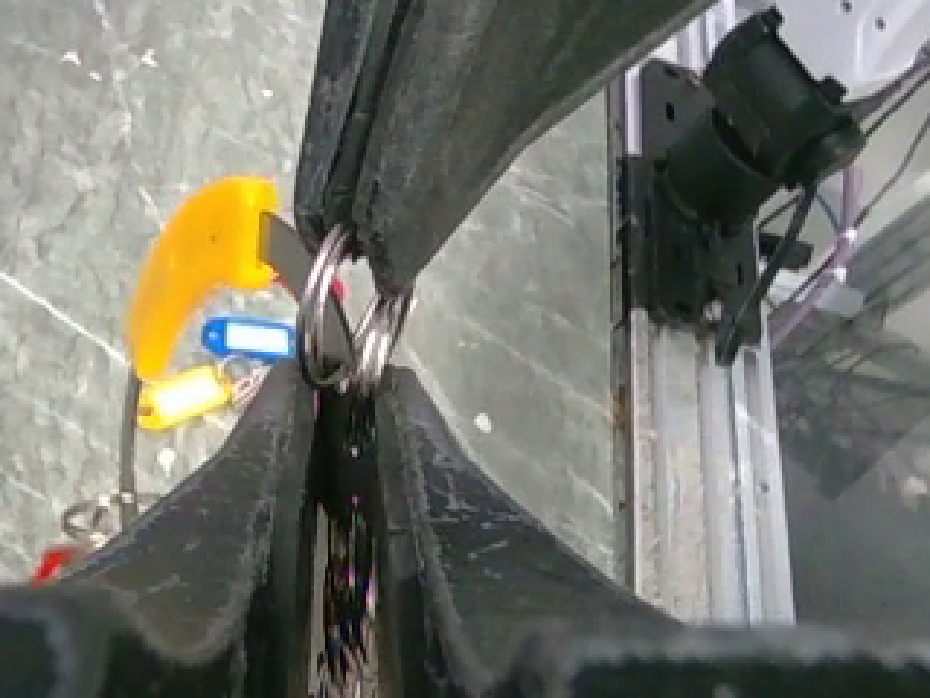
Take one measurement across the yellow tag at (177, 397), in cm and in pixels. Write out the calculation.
Actual span ≈ 4.5 cm
Opposite edges: (136, 413), (226, 380)
Span in the image = √((226 − 136)² + (413 − 380)²) = 96 px
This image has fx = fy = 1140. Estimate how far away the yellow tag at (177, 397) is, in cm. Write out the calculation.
Depth = focal length × actual span ÷ span in the image = 1140 × 4.5 ÷ 96 = 53.4 cm
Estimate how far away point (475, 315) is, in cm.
60.4
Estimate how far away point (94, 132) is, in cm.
58.9
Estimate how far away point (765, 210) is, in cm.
70.4
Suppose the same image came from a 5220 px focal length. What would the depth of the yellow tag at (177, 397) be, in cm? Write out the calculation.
Depth = focal length × actual span ÷ span in the image = 5220 × 4.5 ÷ 96 = 244.7 cm
